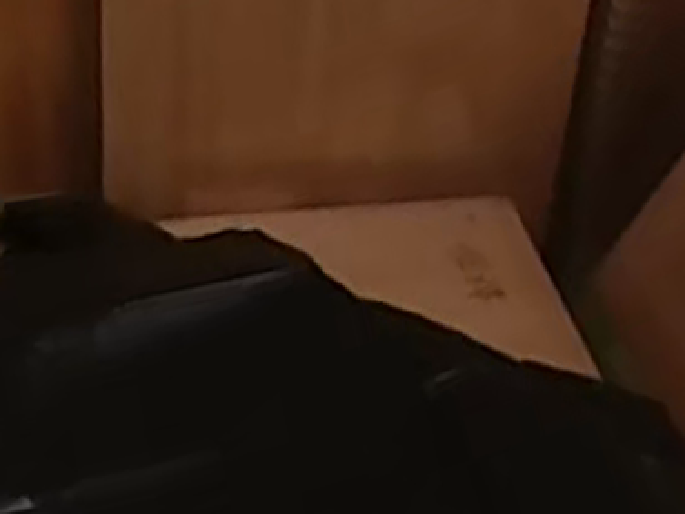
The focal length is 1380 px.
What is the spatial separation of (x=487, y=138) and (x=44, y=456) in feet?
1.053

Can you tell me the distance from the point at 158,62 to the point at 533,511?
0.312 m

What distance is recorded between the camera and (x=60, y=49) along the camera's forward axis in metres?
0.703

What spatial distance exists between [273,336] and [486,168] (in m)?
0.240

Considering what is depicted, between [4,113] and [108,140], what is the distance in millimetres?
60

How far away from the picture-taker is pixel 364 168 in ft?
2.402

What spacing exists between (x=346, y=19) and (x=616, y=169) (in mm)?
228

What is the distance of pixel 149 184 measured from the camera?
0.718 m

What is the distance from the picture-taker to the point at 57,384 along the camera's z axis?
1.737ft

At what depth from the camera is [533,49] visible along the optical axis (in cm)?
71.1

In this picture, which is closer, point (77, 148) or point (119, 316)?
point (119, 316)

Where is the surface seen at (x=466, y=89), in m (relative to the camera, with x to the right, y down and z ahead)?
(0.064, -0.087, 0.720)

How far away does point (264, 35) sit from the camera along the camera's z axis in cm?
68.7

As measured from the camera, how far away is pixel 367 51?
0.699 meters

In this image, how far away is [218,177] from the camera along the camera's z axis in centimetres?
71.9

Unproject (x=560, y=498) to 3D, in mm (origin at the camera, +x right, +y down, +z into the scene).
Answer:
(77, 86, 494)

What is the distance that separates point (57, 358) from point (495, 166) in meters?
0.298

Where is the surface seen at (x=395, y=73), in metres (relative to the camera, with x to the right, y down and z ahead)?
(0.027, -0.094, 0.709)

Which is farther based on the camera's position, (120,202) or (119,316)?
(120,202)

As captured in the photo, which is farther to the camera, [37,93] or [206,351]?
[37,93]

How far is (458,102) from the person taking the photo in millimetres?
723
